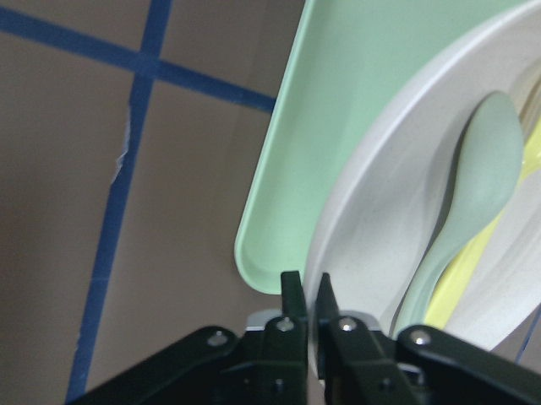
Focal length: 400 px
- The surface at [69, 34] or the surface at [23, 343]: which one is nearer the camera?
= surface at [69, 34]
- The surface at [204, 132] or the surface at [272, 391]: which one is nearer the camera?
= surface at [272, 391]
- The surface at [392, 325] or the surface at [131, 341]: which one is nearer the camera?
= surface at [392, 325]
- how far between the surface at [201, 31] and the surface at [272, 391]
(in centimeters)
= 18.0
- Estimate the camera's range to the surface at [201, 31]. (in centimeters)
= 20.3
